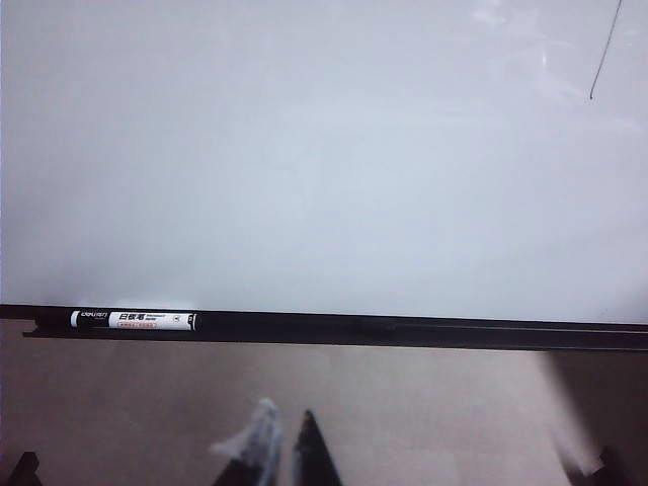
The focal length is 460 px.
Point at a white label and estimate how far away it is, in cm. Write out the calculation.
Pixel: (167, 321)
Opposite edges: (108, 320), (193, 322)
Apparent size = √((193 − 108)² + (322 − 320)²) = 85 px
True size ≈ 7.8 cm
Depth = focal length × true size ÷ apparent size = 460 × 7.8 ÷ 85 = 42.2 cm
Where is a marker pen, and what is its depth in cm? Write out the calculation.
Pixel: (84, 319)
Opposite edges: (71, 319), (196, 321)
Apparent size = √((196 − 71)² + (321 − 319)²) = 125 px
True size ≈ 11.4 cm
Depth = focal length × true size ÷ apparent size = 460 × 11.4 ÷ 125 = 42.0 cm
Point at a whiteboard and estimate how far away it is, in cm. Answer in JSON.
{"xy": [412, 157], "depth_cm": 37.1}
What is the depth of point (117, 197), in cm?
38.4
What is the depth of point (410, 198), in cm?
39.0
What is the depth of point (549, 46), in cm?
32.9
